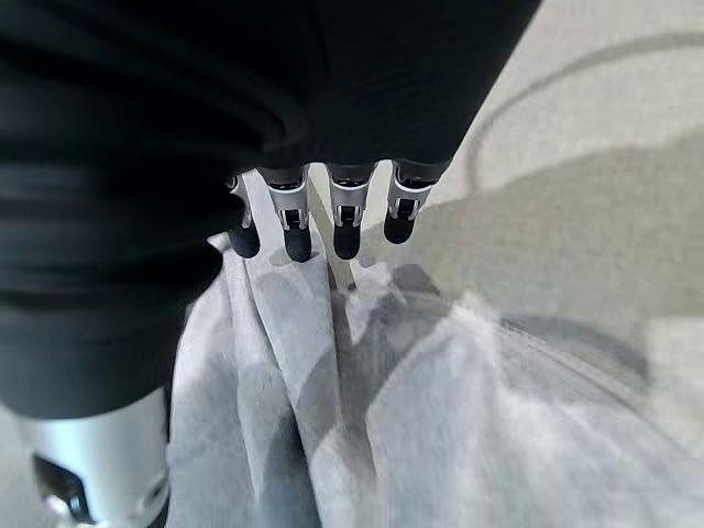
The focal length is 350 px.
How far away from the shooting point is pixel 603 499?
0.318ft

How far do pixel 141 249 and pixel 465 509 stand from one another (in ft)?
0.40

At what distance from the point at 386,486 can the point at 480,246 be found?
10.8cm

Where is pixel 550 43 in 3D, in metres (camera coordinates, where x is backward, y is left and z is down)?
(-0.175, -0.108, -0.120)

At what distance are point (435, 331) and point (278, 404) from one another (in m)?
0.08

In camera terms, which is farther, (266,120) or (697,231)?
(697,231)

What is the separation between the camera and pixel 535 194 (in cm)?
15.3

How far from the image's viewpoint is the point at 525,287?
0.14 metres

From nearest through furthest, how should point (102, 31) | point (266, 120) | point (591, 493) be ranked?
point (102, 31) → point (266, 120) → point (591, 493)

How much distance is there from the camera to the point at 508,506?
108 mm

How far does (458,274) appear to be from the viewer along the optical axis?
0.524ft

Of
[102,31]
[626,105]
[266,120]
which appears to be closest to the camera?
[102,31]

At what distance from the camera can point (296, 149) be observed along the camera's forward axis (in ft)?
0.26

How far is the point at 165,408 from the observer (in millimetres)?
70

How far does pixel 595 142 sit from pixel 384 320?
0.12 metres

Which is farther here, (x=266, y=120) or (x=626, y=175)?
(x=626, y=175)

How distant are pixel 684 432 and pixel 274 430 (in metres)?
0.15

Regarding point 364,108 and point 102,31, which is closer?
point 102,31

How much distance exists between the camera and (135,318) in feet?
0.17

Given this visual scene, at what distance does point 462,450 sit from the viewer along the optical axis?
121 millimetres

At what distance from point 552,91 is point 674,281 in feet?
0.34

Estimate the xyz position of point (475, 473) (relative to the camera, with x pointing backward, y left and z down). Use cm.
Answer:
(-11.6, -4.7, 6.4)

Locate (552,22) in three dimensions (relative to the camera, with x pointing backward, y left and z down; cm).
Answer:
(-17.8, -11.2, -13.3)
